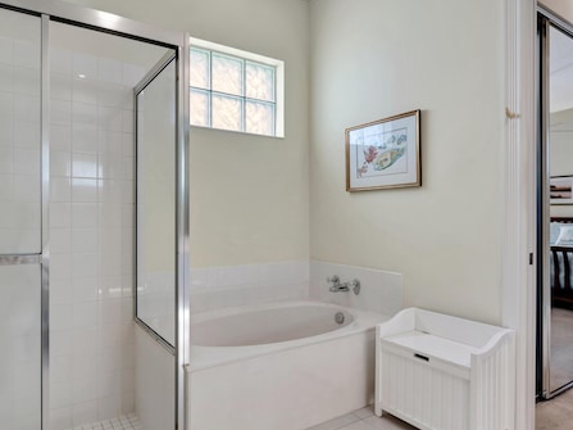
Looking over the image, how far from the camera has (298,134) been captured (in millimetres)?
3102

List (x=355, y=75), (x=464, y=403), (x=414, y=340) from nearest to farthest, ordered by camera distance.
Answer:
(x=464, y=403)
(x=414, y=340)
(x=355, y=75)

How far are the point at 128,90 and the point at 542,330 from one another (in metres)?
2.95

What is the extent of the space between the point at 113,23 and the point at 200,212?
1325 mm

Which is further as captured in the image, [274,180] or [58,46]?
[274,180]

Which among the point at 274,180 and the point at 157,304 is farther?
the point at 274,180

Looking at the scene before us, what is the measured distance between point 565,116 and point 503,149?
99cm

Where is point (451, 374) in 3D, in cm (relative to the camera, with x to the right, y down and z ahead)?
(76, 75, 182)

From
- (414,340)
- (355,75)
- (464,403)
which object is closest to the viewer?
(464,403)

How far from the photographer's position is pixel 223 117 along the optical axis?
9.01 feet

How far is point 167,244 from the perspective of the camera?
1827mm

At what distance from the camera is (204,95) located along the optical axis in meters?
2.65

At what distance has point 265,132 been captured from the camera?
3014 millimetres

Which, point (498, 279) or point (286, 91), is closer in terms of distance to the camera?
point (498, 279)

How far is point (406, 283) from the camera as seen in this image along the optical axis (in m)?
2.47

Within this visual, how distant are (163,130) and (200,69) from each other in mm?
986

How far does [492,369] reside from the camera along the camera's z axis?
1.83 m

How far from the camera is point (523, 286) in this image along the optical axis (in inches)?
78.0

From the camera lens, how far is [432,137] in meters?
2.37

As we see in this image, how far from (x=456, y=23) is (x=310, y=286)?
6.68 feet

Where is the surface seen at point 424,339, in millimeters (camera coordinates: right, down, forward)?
(763, 708, 2165)

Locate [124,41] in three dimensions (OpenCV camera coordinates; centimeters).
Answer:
(-90, -95, 195)

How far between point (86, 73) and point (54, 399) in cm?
192
